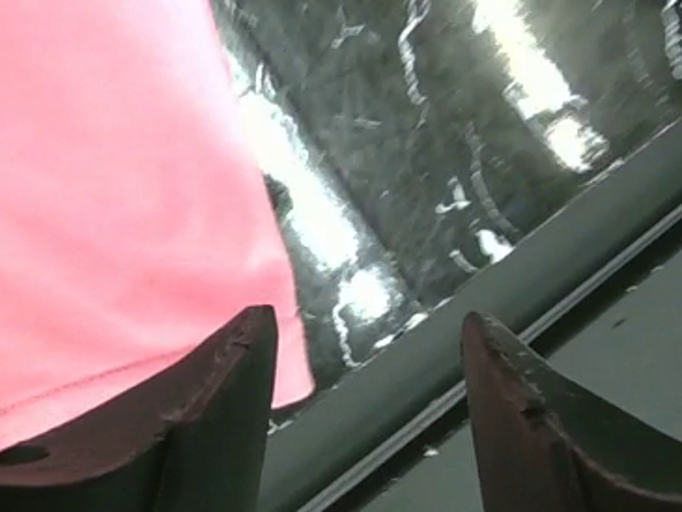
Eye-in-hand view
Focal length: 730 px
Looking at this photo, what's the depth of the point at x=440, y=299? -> 24.3 cm, roughly.
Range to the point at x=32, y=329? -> The camera is 20.3 cm from the point at x=32, y=329.
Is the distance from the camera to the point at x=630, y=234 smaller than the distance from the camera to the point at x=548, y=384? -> no
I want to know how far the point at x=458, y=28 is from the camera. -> The camera is 22.2 cm from the point at x=458, y=28.
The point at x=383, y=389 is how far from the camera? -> Looks like 24.5 cm.
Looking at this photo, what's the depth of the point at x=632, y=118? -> That's 24.8 cm.
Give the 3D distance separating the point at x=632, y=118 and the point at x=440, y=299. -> Approximately 9.3 cm.
